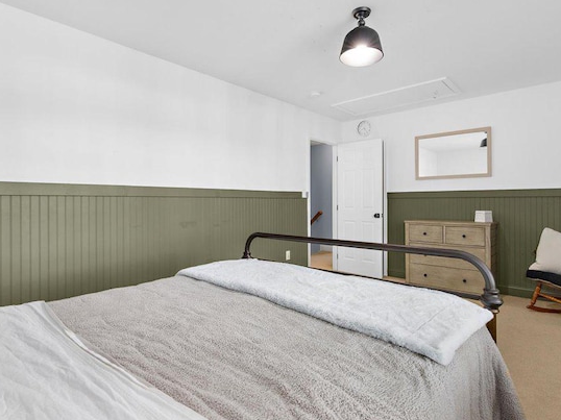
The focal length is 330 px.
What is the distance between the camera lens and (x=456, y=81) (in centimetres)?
359

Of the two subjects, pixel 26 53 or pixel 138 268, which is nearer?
pixel 26 53

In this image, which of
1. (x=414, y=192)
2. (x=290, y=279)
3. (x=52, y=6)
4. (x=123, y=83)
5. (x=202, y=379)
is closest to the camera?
(x=202, y=379)

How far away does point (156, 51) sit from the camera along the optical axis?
120 inches

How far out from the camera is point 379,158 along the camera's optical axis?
4797 mm

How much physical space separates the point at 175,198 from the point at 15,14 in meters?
1.80

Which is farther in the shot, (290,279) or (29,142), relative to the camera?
(29,142)

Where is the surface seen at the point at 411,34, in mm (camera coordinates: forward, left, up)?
(2627, -1081, 1443)

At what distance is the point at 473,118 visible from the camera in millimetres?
4140

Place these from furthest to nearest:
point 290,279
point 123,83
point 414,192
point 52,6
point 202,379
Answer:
point 414,192 > point 123,83 > point 52,6 > point 290,279 > point 202,379

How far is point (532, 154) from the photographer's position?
3.75 metres

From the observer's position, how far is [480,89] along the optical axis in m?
3.81

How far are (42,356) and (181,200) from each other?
8.04ft

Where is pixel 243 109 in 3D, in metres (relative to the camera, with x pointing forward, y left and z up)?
(3.95, 0.44, 1.21)

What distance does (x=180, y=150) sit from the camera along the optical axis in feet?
11.0

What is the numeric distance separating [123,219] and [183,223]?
0.58m

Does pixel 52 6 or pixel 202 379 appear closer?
pixel 202 379

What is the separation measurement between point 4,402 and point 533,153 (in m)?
4.82

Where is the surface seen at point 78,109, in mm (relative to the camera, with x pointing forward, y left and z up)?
(2715, 1626, 811)

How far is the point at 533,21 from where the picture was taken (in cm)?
239

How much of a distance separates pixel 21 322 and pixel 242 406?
3.32 ft

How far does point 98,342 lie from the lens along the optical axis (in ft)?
3.91

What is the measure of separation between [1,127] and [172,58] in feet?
4.94
